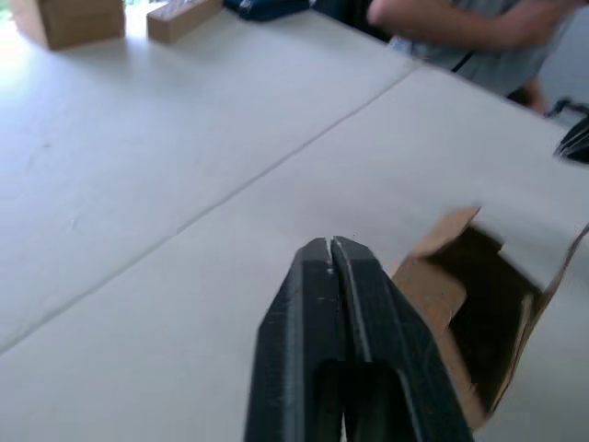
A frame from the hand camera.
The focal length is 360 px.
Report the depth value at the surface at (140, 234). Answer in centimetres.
26.5

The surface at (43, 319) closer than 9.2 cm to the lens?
No.

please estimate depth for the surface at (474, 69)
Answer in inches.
33.8

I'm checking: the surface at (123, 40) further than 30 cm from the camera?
Yes.

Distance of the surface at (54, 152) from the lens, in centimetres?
30.0

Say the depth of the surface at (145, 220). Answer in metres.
0.274

